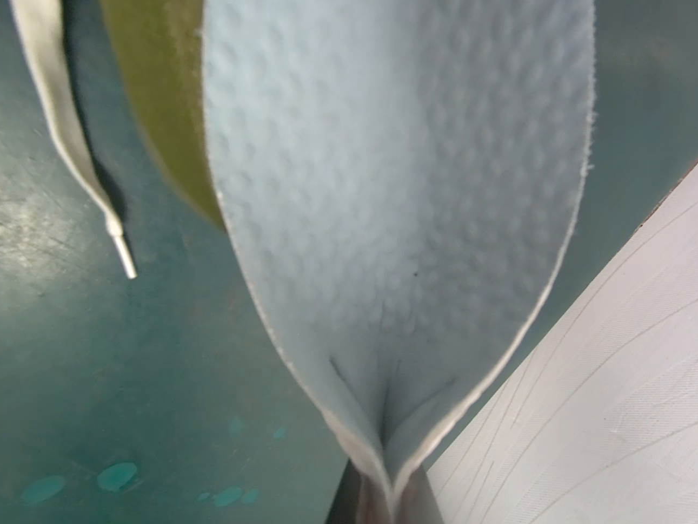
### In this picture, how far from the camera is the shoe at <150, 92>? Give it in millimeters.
Approx. 131 mm

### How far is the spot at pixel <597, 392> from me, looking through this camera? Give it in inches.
Approx. 15.4 in

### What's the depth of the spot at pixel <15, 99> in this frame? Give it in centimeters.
Approx. 12.0 cm

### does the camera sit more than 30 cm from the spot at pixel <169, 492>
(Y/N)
N

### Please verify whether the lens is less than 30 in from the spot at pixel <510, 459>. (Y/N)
Y

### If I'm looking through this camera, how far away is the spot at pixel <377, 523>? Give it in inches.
Approx. 2.8 in

